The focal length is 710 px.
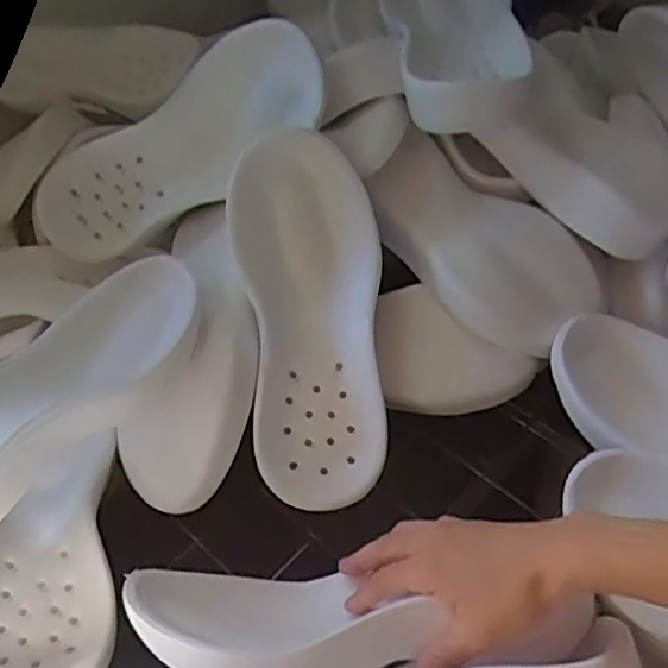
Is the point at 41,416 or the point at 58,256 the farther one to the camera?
the point at 58,256

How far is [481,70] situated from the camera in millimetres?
612

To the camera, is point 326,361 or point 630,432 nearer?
point 630,432

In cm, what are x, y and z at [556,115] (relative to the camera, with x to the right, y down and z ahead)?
(20.5, -20.0, 65.0)

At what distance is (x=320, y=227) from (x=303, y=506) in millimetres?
228

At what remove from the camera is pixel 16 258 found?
2.163 ft

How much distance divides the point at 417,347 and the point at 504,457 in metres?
0.122

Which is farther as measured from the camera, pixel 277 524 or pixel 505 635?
pixel 277 524

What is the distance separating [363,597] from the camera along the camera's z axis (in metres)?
0.461

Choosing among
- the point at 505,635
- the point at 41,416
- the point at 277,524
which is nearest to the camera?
the point at 505,635

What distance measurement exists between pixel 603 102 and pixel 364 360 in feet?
1.588

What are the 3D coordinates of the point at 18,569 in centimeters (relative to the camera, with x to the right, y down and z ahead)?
(-23.2, 17.3, 51.9)

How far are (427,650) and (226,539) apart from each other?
20.9 cm

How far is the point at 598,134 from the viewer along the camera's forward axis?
631mm

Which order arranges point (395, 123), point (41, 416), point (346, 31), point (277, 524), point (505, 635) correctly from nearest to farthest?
point (505, 635) < point (41, 416) < point (277, 524) < point (395, 123) < point (346, 31)

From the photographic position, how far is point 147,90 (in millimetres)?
767

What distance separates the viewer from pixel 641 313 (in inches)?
24.26

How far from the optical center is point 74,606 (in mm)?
501

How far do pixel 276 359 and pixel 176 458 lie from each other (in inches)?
4.51

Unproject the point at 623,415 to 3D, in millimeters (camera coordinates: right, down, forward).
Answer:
(222, 62, 542)

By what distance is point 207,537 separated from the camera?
1.865 ft

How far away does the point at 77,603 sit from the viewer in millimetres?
503

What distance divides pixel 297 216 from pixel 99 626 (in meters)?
0.340
